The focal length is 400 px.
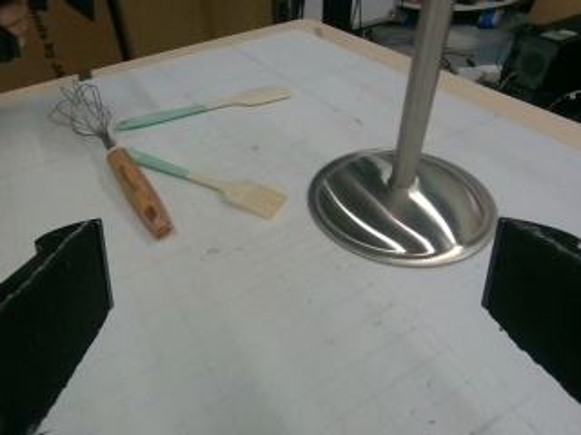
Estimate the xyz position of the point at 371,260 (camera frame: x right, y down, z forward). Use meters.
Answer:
(0.057, 0.030, 0.287)

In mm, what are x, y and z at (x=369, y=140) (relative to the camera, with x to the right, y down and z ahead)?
(79, -78, 407)

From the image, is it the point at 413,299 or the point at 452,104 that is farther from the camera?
the point at 452,104

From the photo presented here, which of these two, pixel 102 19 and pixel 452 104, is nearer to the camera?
pixel 452 104

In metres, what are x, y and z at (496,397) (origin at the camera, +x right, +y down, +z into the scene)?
(0.107, 0.094, 0.215)

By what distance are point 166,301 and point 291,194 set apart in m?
0.141

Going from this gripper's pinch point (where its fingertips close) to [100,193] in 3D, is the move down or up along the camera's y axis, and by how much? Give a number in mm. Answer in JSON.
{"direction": "up", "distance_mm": 29}

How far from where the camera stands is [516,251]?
0.081 m

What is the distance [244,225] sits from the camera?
316mm

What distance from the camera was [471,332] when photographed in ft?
0.801

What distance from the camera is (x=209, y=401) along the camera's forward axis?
0.212m

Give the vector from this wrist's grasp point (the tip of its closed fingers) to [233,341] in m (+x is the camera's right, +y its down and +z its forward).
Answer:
(-0.034, 0.070, 0.126)

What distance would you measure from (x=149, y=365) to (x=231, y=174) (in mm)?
191

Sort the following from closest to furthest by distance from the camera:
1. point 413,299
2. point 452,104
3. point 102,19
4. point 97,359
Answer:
point 97,359 < point 413,299 < point 452,104 < point 102,19

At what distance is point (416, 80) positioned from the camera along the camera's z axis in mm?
265

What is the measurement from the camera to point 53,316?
2.47 inches

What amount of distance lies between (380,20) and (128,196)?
8.063 ft

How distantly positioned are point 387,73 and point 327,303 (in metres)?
0.380

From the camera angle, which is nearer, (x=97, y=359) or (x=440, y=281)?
(x=97, y=359)

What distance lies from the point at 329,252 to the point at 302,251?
0.020 meters

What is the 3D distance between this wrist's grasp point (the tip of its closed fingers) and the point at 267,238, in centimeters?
19.3

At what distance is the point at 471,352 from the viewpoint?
9.23 inches

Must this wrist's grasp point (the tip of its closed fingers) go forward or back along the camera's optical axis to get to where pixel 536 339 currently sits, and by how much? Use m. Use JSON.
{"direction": "back", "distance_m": 0.035}

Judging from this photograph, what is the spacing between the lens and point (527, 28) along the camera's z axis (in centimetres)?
146.5

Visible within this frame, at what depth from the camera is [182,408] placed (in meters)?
0.208

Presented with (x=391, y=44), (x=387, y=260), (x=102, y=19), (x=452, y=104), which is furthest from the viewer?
(x=391, y=44)

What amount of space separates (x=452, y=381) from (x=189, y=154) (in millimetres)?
299
